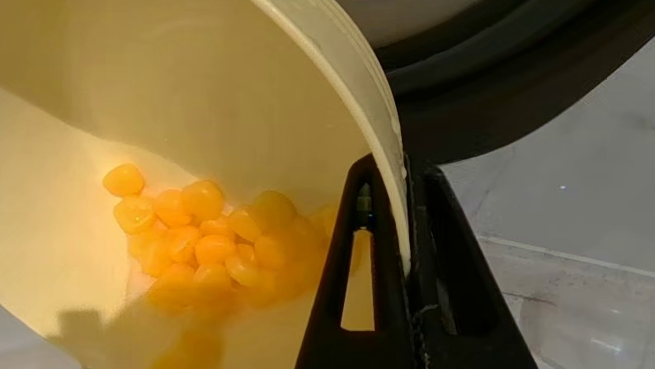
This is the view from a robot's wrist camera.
- camera-to-point at (520,269) distance: 413 millimeters
- camera-to-point at (624,193) distance: 366 millimeters
- camera-to-point at (530,237) distance: 404 millimeters
- camera-to-point at (633,213) distance: 373 millimeters
- camera-to-point at (626,302) distance: 415 millimeters
- camera-to-point at (621,197) distance: 368 millimeters
